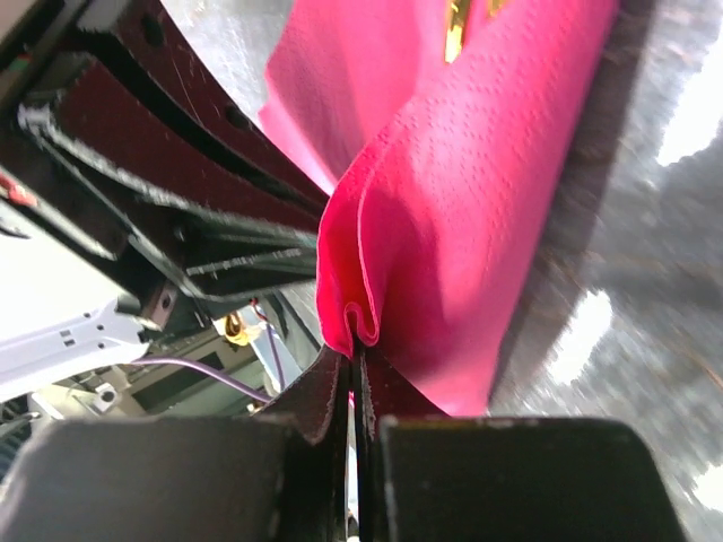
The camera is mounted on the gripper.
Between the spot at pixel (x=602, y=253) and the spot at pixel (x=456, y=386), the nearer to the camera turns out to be the spot at pixel (x=602, y=253).
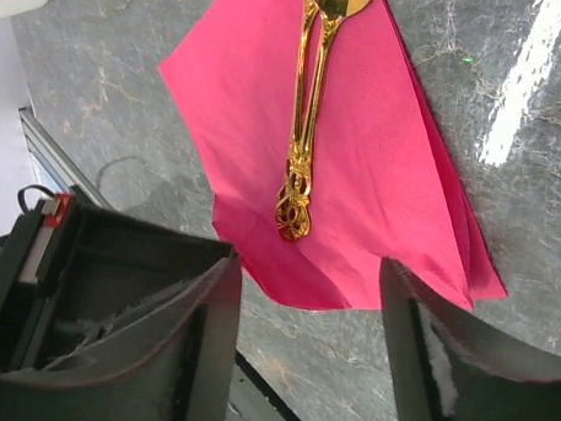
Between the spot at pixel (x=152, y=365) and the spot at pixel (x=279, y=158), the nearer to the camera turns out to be the spot at pixel (x=152, y=365).
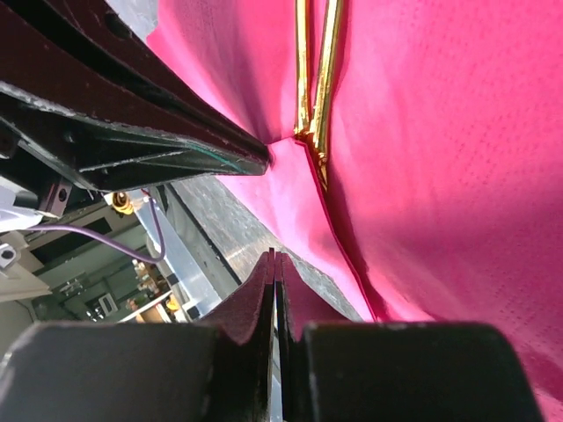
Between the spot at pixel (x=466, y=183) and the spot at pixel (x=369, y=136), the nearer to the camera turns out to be the spot at pixel (x=466, y=183).
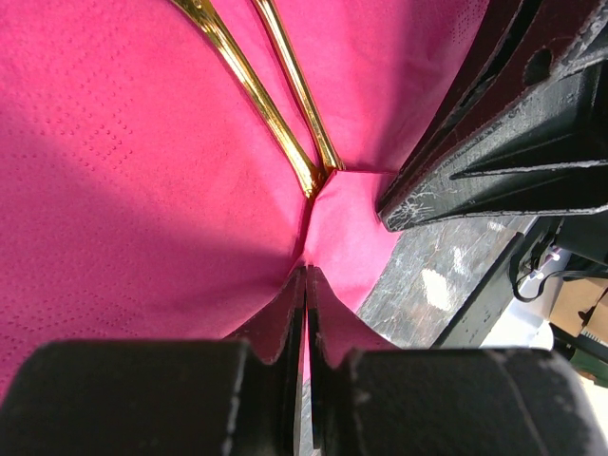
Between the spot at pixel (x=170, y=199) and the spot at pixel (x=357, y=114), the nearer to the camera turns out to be the spot at pixel (x=170, y=199).
